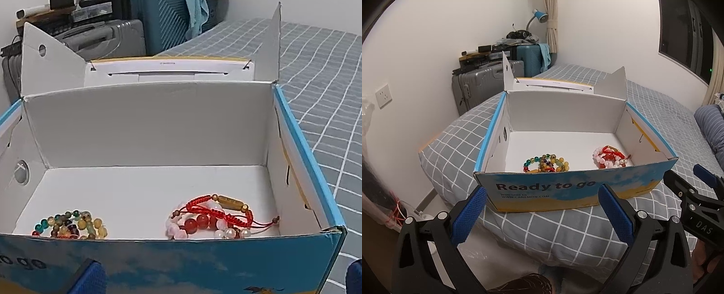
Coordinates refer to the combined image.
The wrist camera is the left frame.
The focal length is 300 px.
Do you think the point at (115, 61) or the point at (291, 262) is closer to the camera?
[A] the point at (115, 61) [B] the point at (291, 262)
[B]
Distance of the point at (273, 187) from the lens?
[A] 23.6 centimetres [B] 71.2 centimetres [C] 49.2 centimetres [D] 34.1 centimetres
[D]
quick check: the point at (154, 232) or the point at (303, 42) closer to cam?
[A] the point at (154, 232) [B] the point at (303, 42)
[A]
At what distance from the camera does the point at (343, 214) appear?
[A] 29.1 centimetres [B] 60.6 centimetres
[A]
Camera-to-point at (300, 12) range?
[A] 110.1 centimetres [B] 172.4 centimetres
[A]
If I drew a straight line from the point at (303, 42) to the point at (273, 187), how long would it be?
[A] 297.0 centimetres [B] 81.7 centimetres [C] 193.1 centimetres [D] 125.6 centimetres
[B]
